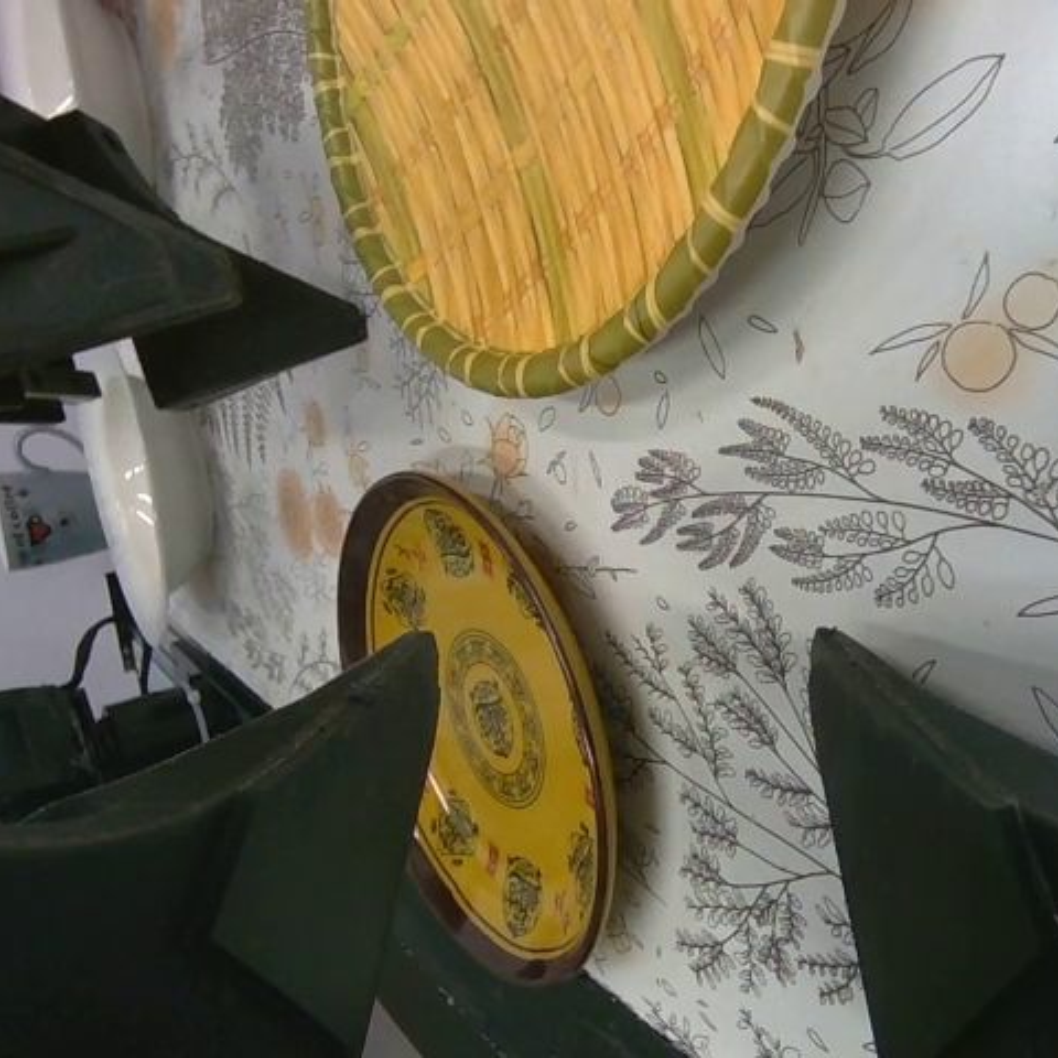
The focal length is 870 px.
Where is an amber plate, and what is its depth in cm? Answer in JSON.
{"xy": [514, 836], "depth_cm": 26.2}
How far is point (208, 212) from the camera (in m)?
0.39
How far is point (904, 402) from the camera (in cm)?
13.9
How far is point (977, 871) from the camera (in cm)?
7.8
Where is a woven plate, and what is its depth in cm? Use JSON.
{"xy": [554, 164], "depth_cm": 17.8}
